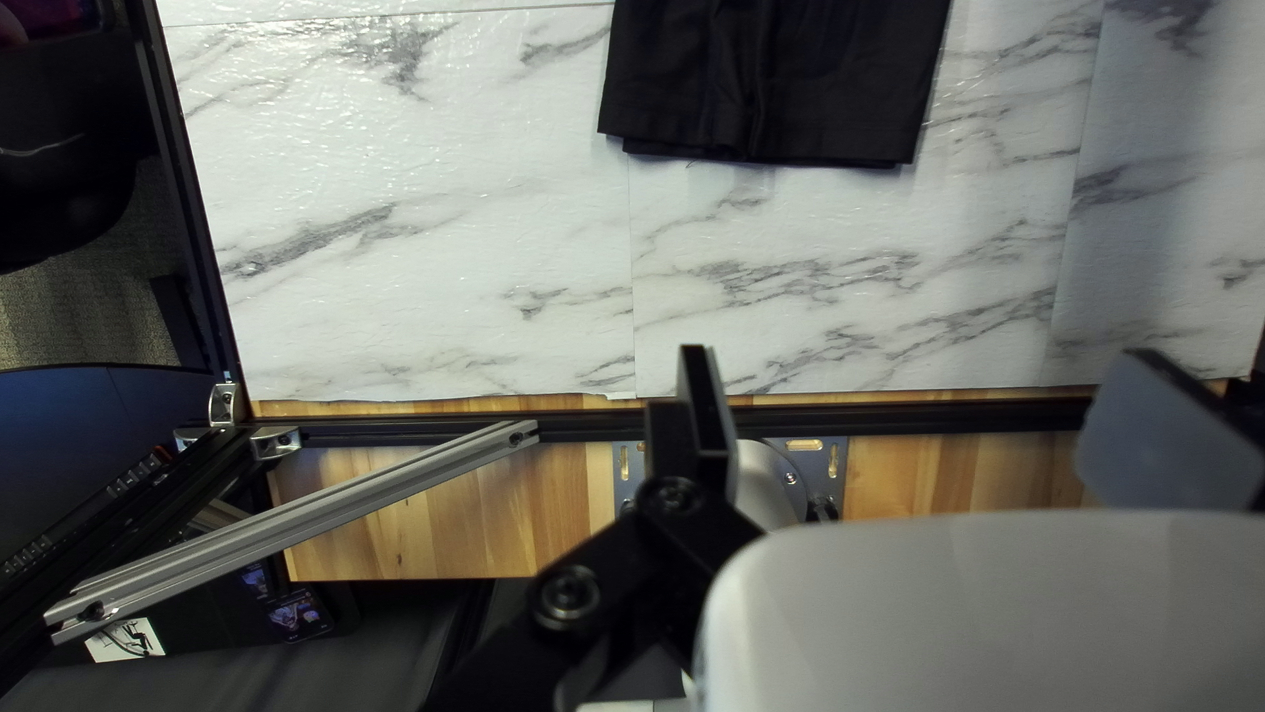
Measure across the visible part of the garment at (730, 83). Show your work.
Physical size ~ 20.8 cm
Endpoints: (605, 83), (931, 83)
Apparent size = 931 - 605 = 326 px
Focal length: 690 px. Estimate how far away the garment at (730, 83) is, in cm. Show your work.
Depth = focal length * physical size / apparent size = 690 * 20.8 / 326 = 44.0 cm
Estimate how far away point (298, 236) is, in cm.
50.5
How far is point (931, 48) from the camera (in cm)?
43.7
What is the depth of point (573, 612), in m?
0.09
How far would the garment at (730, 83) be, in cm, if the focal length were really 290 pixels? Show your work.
Depth = focal length * physical size / apparent size = 290 * 20.8 / 326 = 18.5 cm
